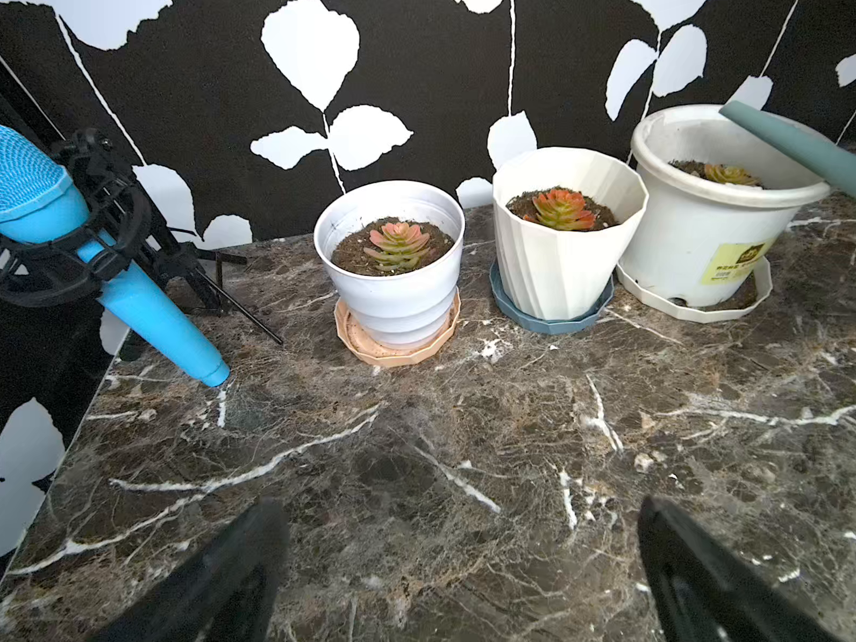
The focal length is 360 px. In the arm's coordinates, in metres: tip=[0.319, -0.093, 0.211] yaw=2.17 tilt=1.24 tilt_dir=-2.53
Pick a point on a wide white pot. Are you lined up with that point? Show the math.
Wide white pot: at (557, 266)
Going straight down, the gripper lands at: (476, 617)
Error right in the picture ≈ 0.080 m
Error up in the picture ≈ 0.214 m
Picture right, in the arm's axes = (cos(yaw), sin(yaw)) = (cos(2.17), sin(2.17)) = (-0.564, 0.826)
Picture up, in the arm's axes = (-sin(yaw), cos(yaw)) = (-0.826, -0.564)
Move = error right · picture right + error up · picture up = 0.080 · (-0.564, 0.826) + 0.214 · (-0.826, -0.564) = (-0.222, -0.055) m
Target = tip + move = (0.319, -0.093) + (-0.222, -0.055) = (0.097, -0.148) m
Length of the move = √((-0.222)² + (-0.055)²) = 0.229 m
Lined up (within 0.02 m)? 0.229 ≥ 0.02, so no
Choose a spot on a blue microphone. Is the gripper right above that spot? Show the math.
Blue microphone: at (34, 204)
Going straight down, the gripper lands at: (476, 617)
Error right in the picture ≈ -0.242 m
Error up in the picture ≈ 0.154 m
Picture right, in the arm's axes = (cos(yaw), sin(yaw)) = (cos(2.17), sin(2.17)) = (-0.564, 0.826)
Picture up, in the arm's axes = (-sin(yaw), cos(yaw)) = (-0.826, -0.564)
Move = error right · picture right + error up · picture up = -0.242 · (-0.564, 0.826) + 0.154 · (-0.826, -0.564) = (0.009, -0.287) m
Target = tip + move = (0.319, -0.093) + (0.009, -0.287) = (0.328, -0.380) m
Length of the move = √(0.009² + (-0.287)²) = 0.287 m
Lined up (within 0.02 m)? 0.287 ≥ 0.02, so no
